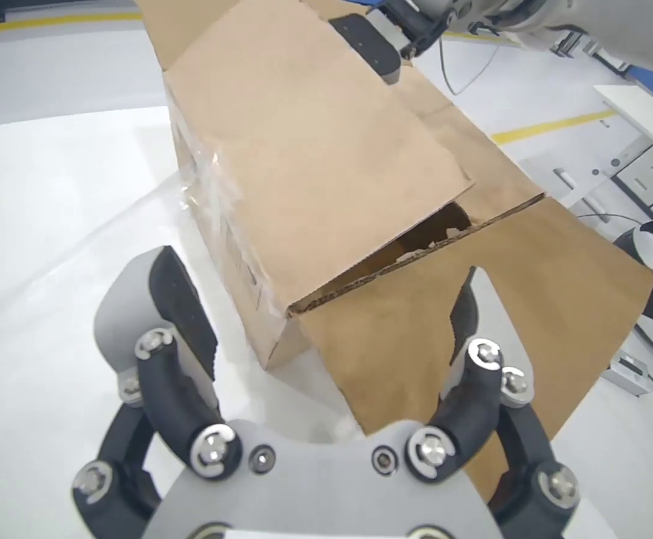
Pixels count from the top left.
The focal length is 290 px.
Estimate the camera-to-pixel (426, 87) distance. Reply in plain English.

Pixel (426, 87) sits 339 millimeters from the camera.

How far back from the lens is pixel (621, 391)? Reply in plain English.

In this image, the depth of pixel (621, 391) is roughly 1121 millimeters.

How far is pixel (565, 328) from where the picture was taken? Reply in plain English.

The range from the camera to pixel (565, 328) is 180 millimeters.

